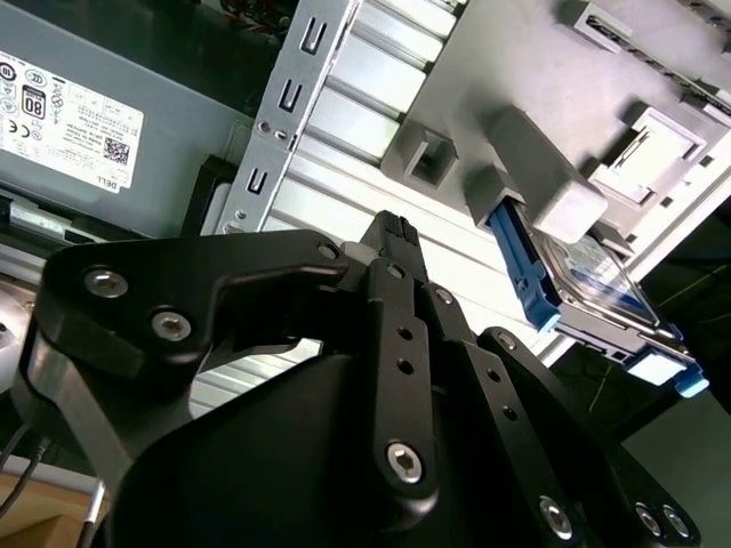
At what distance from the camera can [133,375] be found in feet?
0.222

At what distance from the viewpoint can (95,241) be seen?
20.7 centimetres

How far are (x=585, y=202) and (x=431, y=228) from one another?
183 mm

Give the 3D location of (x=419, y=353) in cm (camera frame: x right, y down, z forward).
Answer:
(1.1, 1.7, 9.2)

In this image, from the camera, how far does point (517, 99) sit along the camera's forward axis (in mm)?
324

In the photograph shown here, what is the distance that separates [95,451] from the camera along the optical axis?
0.068m

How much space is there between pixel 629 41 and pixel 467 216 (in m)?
0.164

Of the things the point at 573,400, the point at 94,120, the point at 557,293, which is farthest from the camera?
the point at 557,293

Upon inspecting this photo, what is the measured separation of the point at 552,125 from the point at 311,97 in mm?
236

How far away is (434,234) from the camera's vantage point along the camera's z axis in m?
0.396

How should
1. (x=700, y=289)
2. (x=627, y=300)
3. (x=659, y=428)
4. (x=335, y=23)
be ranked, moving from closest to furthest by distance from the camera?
(x=335, y=23)
(x=627, y=300)
(x=700, y=289)
(x=659, y=428)

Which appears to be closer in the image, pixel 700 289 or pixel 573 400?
pixel 573 400

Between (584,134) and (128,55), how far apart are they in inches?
11.91

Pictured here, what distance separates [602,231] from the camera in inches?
13.94

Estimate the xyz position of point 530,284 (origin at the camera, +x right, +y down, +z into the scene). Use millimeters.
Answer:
(95, 7, 256)

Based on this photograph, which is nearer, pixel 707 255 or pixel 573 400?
pixel 573 400

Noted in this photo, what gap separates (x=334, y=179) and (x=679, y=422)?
1.871 m

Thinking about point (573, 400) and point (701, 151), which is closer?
point (573, 400)

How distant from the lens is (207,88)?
7.29 inches

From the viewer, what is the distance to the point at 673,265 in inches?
53.47

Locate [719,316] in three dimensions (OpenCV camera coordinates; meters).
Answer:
(1.169, 0.148, 1.471)

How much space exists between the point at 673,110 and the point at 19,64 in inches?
15.24

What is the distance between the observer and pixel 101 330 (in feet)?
0.218
